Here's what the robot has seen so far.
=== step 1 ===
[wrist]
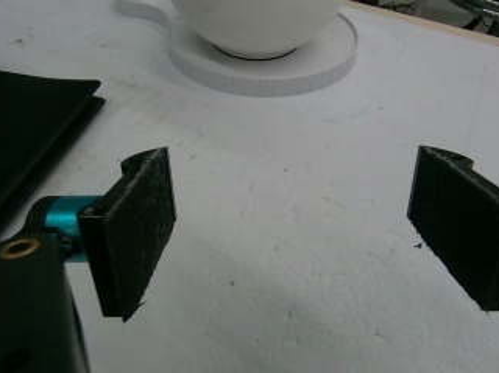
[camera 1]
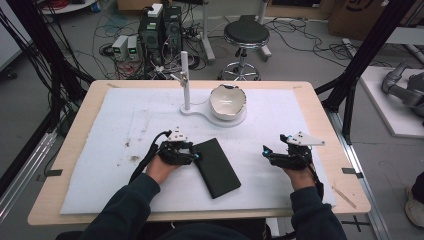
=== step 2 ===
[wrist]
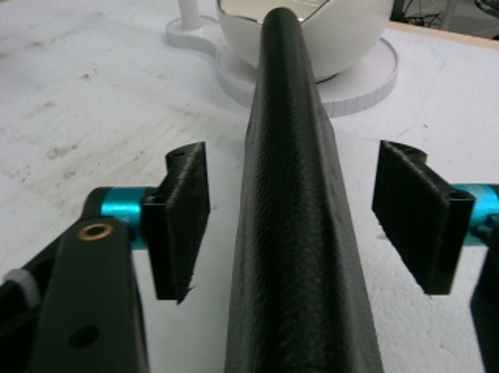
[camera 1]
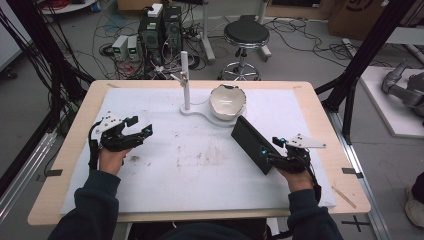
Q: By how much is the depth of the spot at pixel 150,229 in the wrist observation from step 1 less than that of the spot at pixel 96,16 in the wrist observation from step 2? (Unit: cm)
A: 36.0
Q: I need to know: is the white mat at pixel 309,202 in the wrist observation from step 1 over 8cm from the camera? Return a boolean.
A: true
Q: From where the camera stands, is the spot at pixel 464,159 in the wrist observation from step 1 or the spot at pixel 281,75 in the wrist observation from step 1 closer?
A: spot at pixel 464,159 in the wrist observation from step 1
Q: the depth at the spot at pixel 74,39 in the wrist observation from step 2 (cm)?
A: 40.5
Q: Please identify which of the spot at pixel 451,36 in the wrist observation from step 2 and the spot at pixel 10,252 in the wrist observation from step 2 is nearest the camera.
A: spot at pixel 10,252 in the wrist observation from step 2
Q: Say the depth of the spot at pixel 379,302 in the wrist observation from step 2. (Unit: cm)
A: 16.1
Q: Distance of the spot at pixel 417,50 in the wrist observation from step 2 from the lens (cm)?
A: 33.8
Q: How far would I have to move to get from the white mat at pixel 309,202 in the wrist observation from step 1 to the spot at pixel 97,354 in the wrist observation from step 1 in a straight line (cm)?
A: 12.1
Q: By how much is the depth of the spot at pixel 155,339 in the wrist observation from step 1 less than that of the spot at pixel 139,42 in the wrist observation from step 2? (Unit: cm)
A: 24.7
